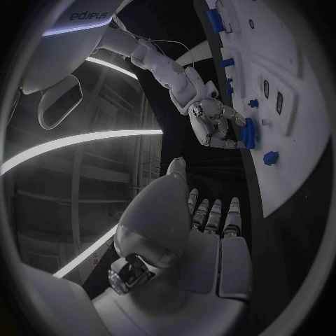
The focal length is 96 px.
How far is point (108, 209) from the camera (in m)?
2.12
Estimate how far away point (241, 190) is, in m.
0.71
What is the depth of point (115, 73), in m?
2.08
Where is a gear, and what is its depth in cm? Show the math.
Pixel: (248, 133)
Opposite edges: (248, 117), (248, 149)
Apparent size = 149 − 117 = 32 px
Actual size ≈ 6.4 cm
Distance = focal length × actual size ÷ apparent size = 96 × 6.4 ÷ 32 = 19.2 cm
